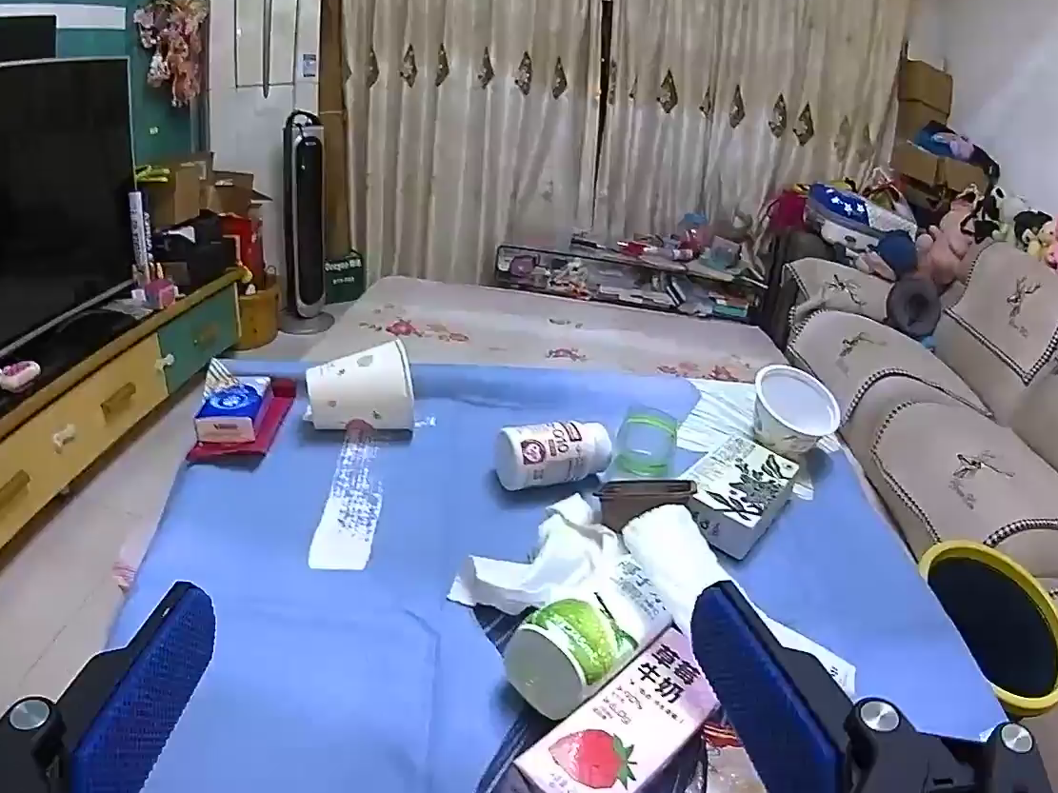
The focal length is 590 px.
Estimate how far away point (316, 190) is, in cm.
234.5
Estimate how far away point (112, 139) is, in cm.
158.6
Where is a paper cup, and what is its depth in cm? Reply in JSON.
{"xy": [367, 385], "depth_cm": 47.8}
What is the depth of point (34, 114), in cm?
123.1
